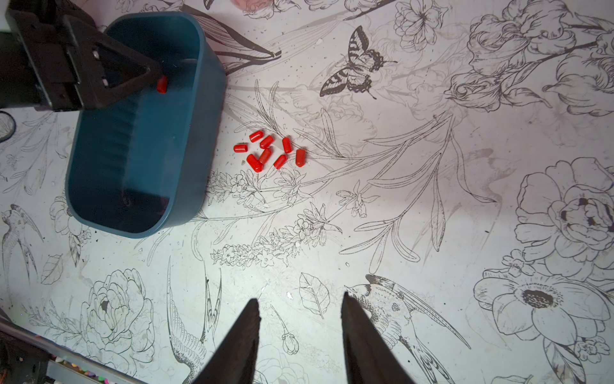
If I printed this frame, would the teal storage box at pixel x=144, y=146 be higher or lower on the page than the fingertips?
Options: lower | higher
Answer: higher
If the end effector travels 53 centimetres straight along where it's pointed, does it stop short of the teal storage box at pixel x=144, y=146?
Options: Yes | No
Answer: No
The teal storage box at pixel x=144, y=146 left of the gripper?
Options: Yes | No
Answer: Yes
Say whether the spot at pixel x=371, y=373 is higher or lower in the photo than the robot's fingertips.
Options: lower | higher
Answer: lower
